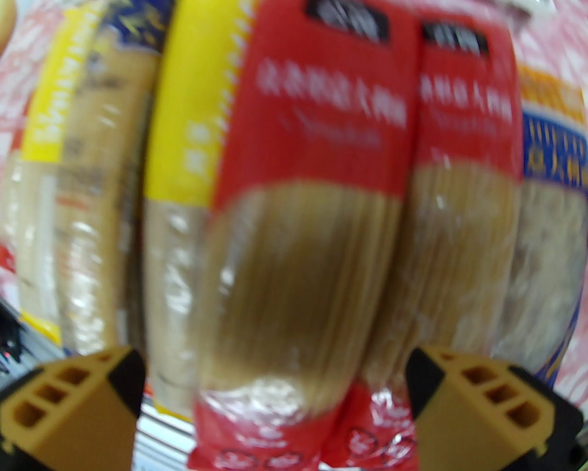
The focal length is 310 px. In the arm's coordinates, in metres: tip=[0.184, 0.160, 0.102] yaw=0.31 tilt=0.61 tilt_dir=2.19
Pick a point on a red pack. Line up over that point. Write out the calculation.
Red pack: pixel (470, 118)
Spot straight below the gripper: (295, 350)
Error right in the image ≈ 0.084 m
Error up in the image ≈ 0.099 m
Image right, in the arm's axes = (cos(yaw), sin(yaw)) = (cos(0.31), sin(0.31)) = (0.952, 0.305)
Image up, in the arm's axes = (-sin(yaw), cos(yaw)) = (-0.305, 0.952)
Move = error right * image right + error up * image up = 0.084 * (0.952, 0.305) + 0.099 * (-0.305, 0.952) = (0.050, 0.120) m
Goal = tip + move = (0.184, 0.160) + (0.050, 0.120) = (0.234, 0.280) m
Length of the move = sqrt(0.050^2 + 0.120^2) = 0.130 m
Lined up before moving (within 0.02 m)? 0.130 >= 0.02, so no
